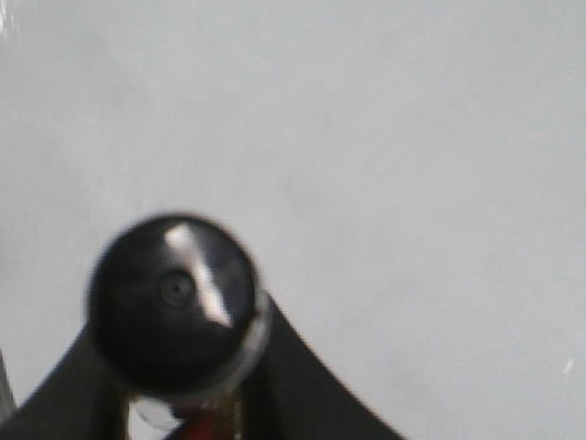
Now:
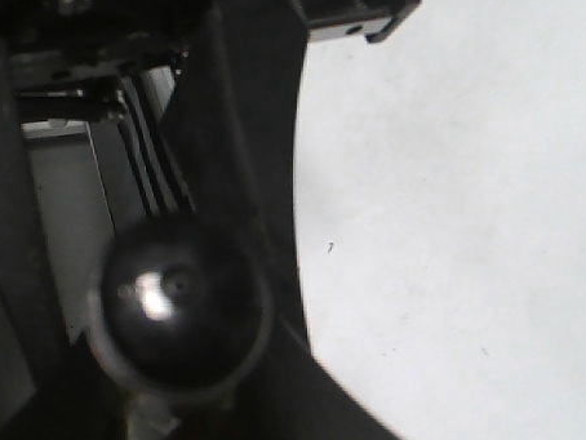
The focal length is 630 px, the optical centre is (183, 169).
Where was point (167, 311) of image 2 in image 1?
moved
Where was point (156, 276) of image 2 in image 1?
moved
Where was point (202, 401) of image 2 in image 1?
on the gripper
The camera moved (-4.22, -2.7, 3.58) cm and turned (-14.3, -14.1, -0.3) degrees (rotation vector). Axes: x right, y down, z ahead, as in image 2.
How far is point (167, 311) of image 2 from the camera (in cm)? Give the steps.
Same point in image 1: it moved, so can't triangulate
Estimated depth ≈ 7.6 cm
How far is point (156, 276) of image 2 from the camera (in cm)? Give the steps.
Same point in image 1: it moved, so can't triangulate
Estimated depth ≈ 7.7 cm
